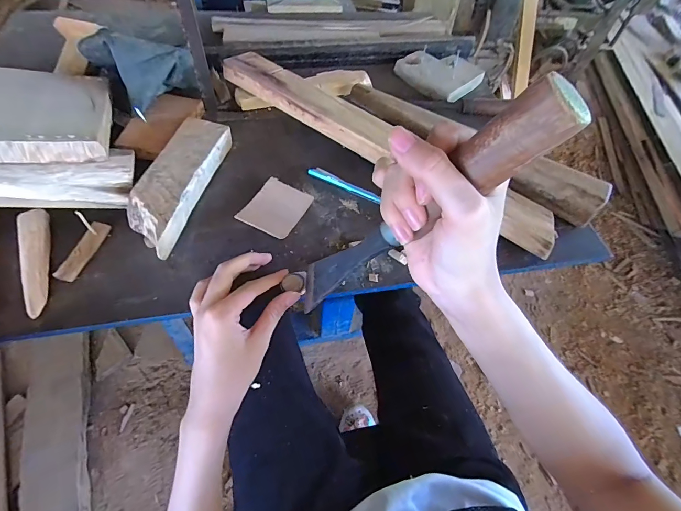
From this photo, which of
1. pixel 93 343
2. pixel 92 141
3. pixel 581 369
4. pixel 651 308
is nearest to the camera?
pixel 92 141

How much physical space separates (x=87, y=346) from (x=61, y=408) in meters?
0.164

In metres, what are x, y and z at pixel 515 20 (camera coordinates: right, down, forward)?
(0.627, -0.844, 1.292)

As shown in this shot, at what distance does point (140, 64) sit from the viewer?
43.6 centimetres

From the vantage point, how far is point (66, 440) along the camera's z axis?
878mm

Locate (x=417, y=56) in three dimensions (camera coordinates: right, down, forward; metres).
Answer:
(0.129, -0.332, 0.599)

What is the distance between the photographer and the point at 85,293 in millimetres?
343

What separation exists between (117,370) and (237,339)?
91.2cm

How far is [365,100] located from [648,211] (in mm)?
1651

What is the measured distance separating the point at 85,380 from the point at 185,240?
86.2 centimetres

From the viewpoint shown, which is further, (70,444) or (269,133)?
(70,444)

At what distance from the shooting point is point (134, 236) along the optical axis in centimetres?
38.1

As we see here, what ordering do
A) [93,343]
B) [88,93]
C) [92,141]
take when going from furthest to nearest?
[93,343] > [88,93] > [92,141]

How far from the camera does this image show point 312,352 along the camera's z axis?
1.063 meters

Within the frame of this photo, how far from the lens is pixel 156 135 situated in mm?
453

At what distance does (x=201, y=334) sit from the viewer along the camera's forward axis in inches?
11.86

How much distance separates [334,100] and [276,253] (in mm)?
232

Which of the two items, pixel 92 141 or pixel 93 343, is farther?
pixel 93 343

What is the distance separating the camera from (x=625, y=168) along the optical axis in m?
1.660

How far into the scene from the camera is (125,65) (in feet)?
1.409

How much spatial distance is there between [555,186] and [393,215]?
30.8cm

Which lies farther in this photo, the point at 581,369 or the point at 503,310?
the point at 581,369

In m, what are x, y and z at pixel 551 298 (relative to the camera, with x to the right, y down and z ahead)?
(0.772, 0.156, 1.317)
